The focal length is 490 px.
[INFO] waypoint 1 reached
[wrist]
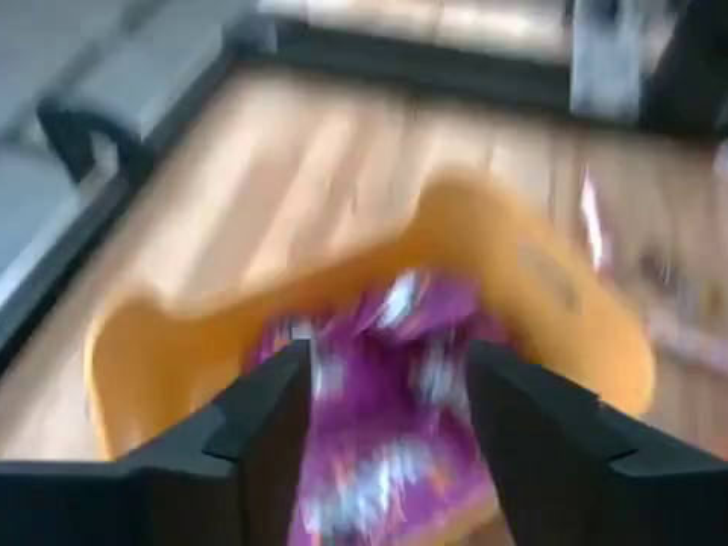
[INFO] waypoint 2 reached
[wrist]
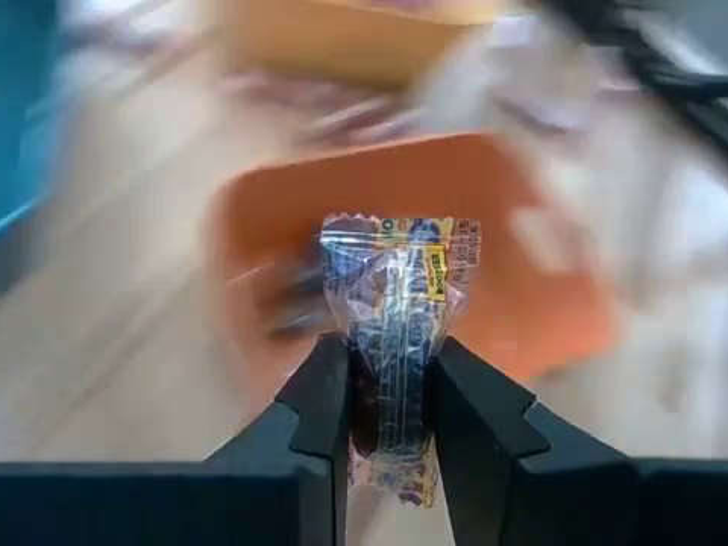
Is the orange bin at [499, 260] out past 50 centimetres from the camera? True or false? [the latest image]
False.
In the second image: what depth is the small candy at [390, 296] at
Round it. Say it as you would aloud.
Nine centimetres.
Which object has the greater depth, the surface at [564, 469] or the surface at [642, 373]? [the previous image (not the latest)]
The surface at [642, 373].
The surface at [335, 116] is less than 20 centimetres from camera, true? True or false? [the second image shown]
False.
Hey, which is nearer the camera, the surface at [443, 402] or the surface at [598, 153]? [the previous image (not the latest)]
The surface at [443, 402].
